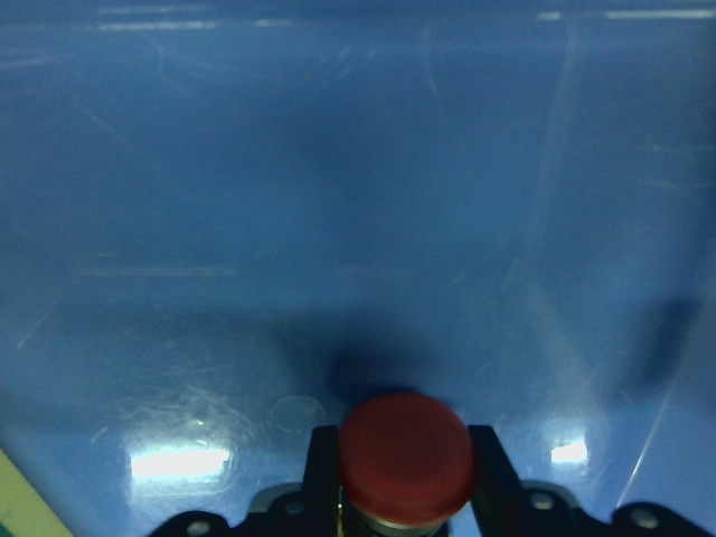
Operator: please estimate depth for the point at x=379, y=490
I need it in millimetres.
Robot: 121 mm.
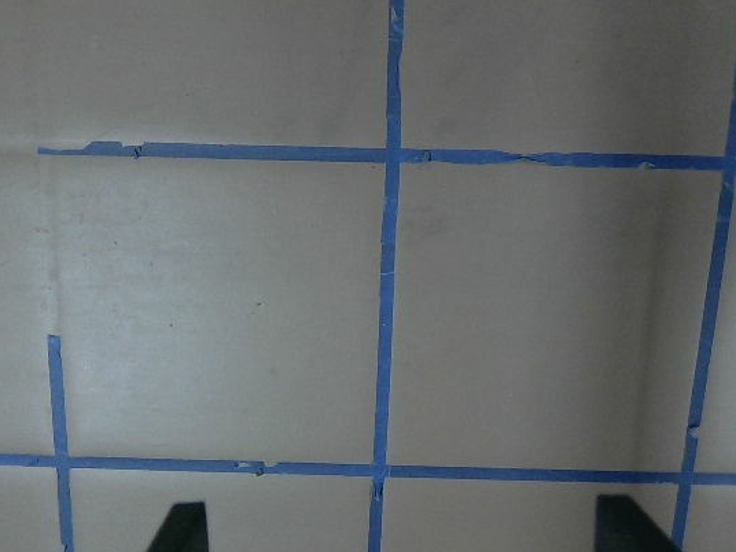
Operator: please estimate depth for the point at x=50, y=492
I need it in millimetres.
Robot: 488 mm.
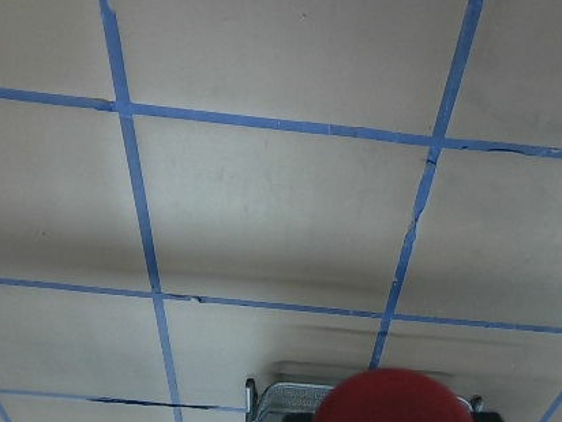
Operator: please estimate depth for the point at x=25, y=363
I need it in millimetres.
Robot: 785 mm.
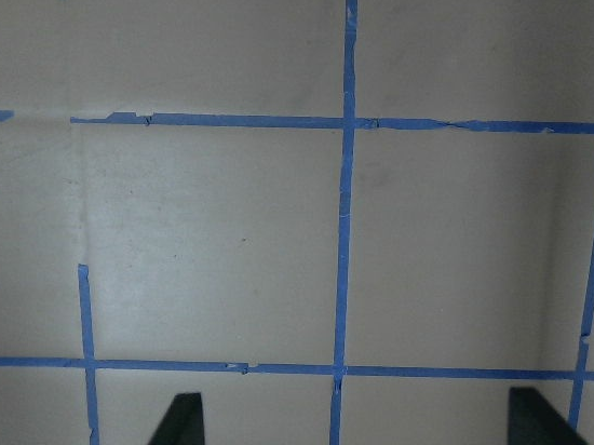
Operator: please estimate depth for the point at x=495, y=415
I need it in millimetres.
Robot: 492 mm.
